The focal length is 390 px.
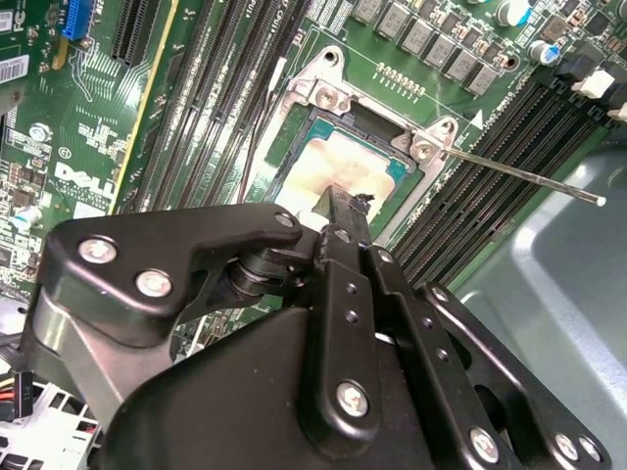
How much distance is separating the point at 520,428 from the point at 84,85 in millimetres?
183

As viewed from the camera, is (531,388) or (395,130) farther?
(395,130)

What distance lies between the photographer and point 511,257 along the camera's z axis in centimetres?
18.8

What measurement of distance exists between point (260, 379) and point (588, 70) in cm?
15.0

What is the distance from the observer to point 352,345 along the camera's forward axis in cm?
7.4

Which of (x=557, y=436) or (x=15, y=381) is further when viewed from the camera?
(x=15, y=381)

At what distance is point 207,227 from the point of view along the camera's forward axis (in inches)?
3.53

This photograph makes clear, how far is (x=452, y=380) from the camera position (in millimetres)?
78

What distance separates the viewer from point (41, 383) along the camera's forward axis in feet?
0.801

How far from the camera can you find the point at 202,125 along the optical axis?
6.25 inches

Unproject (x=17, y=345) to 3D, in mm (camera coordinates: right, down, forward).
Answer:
(-165, 63, 214)

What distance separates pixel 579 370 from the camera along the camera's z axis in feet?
0.453

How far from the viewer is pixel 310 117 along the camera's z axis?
0.156m

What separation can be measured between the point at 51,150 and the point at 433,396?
0.177 meters

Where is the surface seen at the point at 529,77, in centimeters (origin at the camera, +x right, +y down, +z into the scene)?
(8.5, -6.1, 15.1)

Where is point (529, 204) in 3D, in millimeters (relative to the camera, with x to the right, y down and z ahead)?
(103, -14, 183)

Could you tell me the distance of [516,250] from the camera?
0.615ft

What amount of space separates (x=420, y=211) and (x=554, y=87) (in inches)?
2.81

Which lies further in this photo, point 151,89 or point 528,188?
point 528,188

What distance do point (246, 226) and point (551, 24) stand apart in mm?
134

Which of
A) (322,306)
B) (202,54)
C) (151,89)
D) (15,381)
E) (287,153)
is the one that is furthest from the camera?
(15,381)

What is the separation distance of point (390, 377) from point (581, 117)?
0.142 metres

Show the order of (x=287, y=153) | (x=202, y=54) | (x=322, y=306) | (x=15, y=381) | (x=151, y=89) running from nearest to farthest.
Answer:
1. (x=322, y=306)
2. (x=151, y=89)
3. (x=202, y=54)
4. (x=287, y=153)
5. (x=15, y=381)
